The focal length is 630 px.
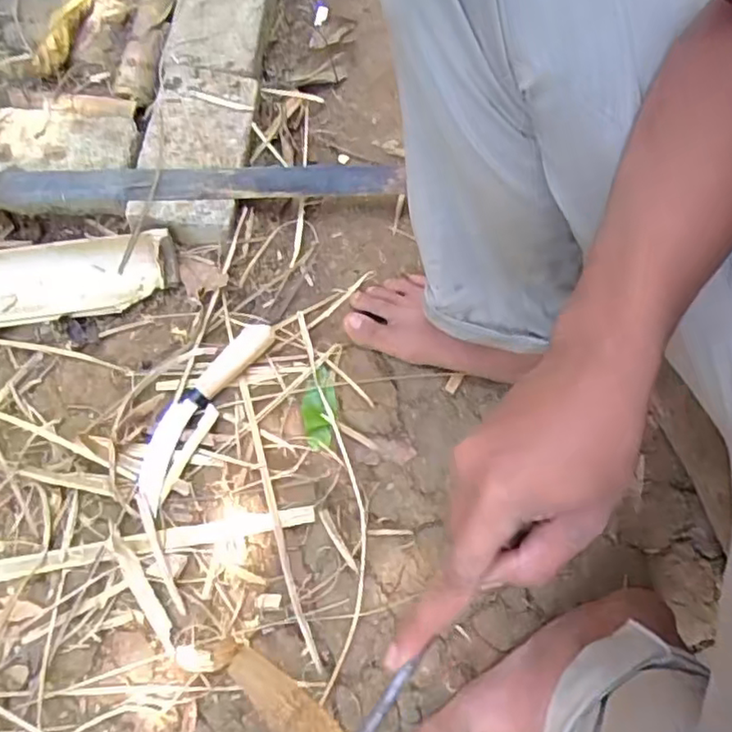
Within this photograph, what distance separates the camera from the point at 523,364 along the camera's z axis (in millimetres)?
593

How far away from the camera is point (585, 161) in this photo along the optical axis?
0.364m

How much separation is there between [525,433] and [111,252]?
0.502 metres

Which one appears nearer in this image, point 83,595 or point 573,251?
point 573,251

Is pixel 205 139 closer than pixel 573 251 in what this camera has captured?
No

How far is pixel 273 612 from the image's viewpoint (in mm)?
577

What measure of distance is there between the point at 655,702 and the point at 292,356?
0.418 m

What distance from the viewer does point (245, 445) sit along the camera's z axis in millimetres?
619

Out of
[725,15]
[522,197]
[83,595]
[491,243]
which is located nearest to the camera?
[725,15]

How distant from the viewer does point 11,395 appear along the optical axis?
63.1 centimetres

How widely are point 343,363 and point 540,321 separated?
207mm

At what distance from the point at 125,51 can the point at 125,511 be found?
1.790 feet

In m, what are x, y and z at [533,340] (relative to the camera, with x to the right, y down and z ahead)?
(0.145, -0.023, 0.552)

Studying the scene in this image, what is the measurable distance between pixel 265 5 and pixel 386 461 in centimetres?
59.3

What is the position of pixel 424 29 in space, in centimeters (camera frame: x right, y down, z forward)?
(3.4, -19.8, 35.8)

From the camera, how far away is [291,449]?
2.060 ft

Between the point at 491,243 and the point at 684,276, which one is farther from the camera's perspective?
the point at 491,243

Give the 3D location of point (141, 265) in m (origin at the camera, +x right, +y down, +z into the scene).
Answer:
(-0.234, -0.104, 0.651)

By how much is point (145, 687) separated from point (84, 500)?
17.1cm

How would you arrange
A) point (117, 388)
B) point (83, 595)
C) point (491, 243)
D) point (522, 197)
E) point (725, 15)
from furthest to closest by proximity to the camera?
point (117, 388) → point (83, 595) → point (491, 243) → point (522, 197) → point (725, 15)

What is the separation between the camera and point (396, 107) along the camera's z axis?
2.655 ft

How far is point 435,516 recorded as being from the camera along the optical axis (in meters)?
0.624

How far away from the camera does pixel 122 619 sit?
0.576 meters
